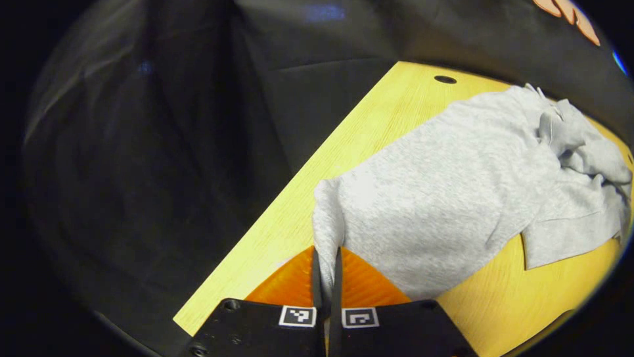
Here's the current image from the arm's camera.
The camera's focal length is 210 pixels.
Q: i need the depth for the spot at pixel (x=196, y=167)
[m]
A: 0.368 meters
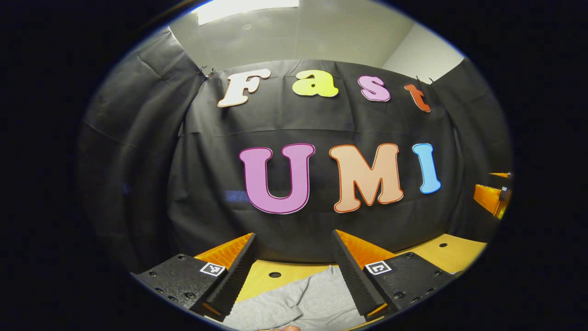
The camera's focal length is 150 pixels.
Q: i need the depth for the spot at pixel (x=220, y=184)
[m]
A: 0.583 meters
